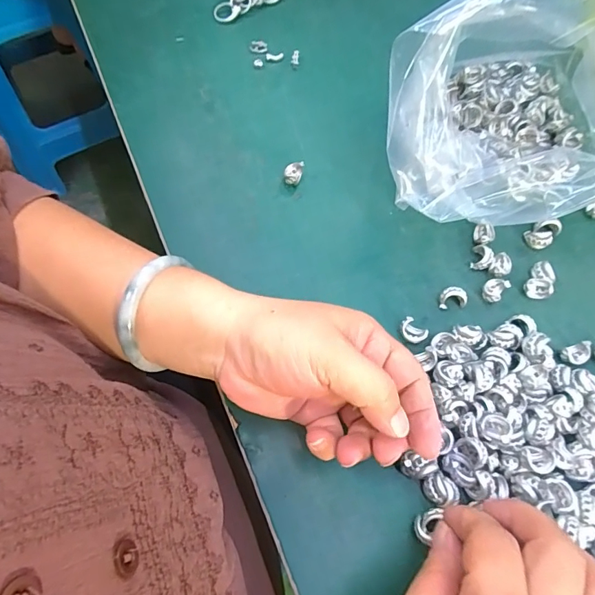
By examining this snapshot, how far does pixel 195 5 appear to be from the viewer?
42.4cm

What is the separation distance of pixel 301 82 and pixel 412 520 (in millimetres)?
362

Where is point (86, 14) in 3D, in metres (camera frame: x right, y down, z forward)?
(-0.199, -0.266, 0.401)

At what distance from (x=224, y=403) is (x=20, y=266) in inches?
5.61

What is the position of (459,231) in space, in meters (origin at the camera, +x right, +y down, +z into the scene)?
(0.122, -0.050, 0.334)

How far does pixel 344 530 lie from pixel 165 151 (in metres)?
0.308

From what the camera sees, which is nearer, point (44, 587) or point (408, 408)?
point (44, 587)

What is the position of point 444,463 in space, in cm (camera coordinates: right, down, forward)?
(8.7, 9.9, 25.8)

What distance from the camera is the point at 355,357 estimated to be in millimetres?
192

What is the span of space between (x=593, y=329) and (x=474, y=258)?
0.092 meters

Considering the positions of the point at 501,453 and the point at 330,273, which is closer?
the point at 501,453

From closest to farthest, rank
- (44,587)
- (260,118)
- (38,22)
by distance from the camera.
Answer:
(44,587) → (260,118) → (38,22)

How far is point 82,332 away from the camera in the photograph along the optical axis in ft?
0.799

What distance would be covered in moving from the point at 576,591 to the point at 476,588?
0.134ft

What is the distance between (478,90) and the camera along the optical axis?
373 millimetres

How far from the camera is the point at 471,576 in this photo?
7.06 inches

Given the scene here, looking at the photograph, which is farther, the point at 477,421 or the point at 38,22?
the point at 38,22

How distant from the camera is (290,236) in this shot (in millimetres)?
321

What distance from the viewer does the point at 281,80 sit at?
398 millimetres

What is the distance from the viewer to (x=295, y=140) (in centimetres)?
36.7

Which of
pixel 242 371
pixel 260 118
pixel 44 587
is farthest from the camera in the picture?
pixel 260 118

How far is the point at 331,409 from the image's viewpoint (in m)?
0.240

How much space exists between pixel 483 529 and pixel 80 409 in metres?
0.185
